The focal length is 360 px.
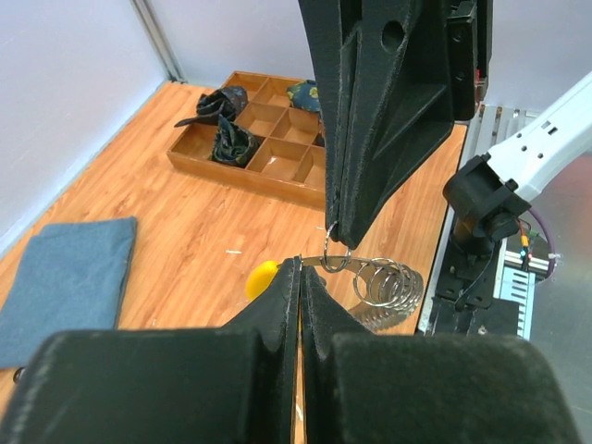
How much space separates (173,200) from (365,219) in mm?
576

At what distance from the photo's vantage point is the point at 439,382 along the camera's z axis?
0.104 ft

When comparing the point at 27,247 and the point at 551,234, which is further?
the point at 27,247

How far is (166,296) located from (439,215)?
0.44 meters

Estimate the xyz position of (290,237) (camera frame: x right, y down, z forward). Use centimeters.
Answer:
(-1.7, 1.9, 58.3)

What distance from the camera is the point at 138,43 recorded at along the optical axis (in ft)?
2.71

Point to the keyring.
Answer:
(374, 302)

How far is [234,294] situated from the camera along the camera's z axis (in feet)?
1.77

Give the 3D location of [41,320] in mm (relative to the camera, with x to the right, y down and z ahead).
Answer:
(-397, 145, 544)

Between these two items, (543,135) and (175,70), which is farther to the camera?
(175,70)

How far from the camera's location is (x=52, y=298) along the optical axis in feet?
1.85

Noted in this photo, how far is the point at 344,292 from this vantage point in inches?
20.18

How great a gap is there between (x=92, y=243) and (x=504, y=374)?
68.5cm

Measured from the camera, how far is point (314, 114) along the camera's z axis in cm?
66.6

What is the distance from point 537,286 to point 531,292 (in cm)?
1.4

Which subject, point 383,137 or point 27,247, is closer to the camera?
point 383,137

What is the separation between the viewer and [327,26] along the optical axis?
0.14m

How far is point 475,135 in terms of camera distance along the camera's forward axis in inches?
25.68
